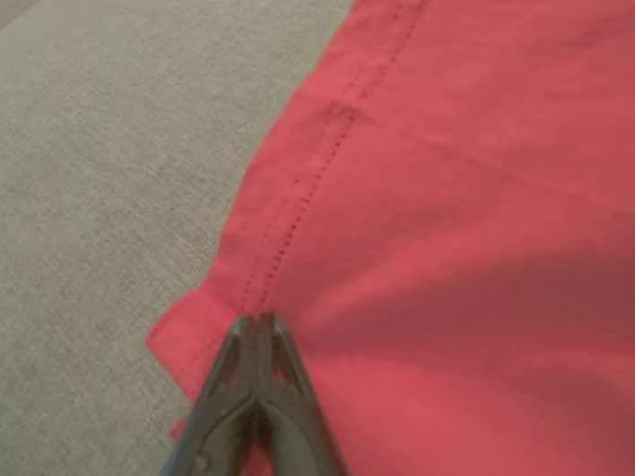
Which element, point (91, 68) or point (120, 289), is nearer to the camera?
point (120, 289)

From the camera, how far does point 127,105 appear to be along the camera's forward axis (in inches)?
7.97

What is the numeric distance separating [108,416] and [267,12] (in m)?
0.188

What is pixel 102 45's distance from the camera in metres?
0.247

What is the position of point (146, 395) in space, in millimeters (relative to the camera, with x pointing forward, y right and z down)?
(117, -49, 45)

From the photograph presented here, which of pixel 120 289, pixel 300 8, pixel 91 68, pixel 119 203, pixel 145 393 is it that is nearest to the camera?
pixel 145 393

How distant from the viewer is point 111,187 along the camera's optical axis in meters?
0.172

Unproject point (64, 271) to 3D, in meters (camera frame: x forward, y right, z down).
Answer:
(0.155, -0.095, 0.012)

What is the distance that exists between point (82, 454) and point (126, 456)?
0.016 metres

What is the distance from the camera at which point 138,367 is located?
4.85 inches

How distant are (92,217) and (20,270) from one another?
0.125ft

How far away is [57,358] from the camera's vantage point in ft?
0.442

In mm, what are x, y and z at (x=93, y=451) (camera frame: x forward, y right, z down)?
(113, -64, 61)

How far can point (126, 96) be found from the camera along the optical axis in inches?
8.15

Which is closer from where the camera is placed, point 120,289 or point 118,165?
point 120,289

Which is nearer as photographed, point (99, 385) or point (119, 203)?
point (99, 385)

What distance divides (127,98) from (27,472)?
0.164 meters

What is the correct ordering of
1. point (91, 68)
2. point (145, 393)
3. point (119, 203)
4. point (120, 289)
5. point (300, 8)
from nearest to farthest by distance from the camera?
point (145, 393), point (120, 289), point (119, 203), point (300, 8), point (91, 68)

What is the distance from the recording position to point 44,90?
0.239m

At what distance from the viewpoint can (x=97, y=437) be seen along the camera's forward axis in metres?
0.115

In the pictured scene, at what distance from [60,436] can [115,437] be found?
0.022m

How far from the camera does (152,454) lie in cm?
10.8

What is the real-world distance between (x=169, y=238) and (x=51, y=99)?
145mm
